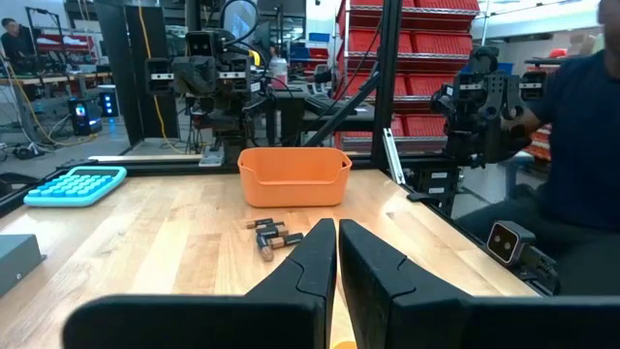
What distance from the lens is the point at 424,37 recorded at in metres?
2.498

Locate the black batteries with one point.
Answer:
(270, 232)

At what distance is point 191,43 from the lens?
55.3 cm

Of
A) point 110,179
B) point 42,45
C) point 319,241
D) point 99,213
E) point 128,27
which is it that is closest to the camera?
point 319,241

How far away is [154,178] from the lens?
686 mm

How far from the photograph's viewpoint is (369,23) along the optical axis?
243.0 centimetres

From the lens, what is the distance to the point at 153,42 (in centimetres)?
374.0

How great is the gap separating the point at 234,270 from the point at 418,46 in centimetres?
260.2

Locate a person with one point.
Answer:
(580, 145)

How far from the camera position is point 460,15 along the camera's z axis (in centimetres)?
234.1

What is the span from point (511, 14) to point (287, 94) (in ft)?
13.308

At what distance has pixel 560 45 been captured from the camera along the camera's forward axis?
338.5 centimetres

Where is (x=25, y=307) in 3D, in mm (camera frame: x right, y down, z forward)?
(-297, 135, 322)

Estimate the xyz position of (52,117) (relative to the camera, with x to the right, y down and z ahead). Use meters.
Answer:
(-3.741, -0.863, 4.470)

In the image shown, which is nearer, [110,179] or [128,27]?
[110,179]

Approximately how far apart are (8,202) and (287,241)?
0.483m

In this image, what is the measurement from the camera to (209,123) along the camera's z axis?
695 mm

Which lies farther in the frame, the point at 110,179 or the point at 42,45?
the point at 42,45

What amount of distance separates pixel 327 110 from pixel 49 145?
4787 millimetres
